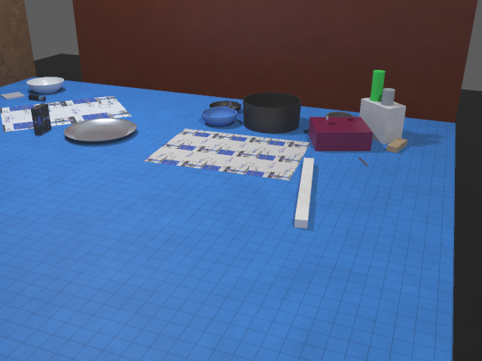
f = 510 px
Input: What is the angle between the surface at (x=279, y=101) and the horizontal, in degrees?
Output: 88
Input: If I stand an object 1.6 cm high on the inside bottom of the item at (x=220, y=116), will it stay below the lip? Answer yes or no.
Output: Yes.
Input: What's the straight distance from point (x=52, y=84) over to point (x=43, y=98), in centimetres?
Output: 7.3
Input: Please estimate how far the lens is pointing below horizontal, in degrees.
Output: 25
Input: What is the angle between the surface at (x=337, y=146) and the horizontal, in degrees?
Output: 90
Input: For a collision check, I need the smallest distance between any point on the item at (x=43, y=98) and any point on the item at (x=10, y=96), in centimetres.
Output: 3.7
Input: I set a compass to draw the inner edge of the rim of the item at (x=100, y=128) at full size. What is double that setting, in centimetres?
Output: 15.5
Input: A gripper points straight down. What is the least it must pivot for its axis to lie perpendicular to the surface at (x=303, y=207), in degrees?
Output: 0
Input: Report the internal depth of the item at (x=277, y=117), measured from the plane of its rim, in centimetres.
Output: 5.8
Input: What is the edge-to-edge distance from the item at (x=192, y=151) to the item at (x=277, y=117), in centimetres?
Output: 2.8
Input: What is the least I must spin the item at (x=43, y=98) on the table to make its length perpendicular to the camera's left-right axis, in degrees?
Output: 69
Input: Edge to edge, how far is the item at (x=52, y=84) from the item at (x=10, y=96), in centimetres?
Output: 2.7
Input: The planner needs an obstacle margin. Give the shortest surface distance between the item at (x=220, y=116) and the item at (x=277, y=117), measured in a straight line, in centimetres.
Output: 1.4
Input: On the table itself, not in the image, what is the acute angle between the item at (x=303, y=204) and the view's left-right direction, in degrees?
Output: 80
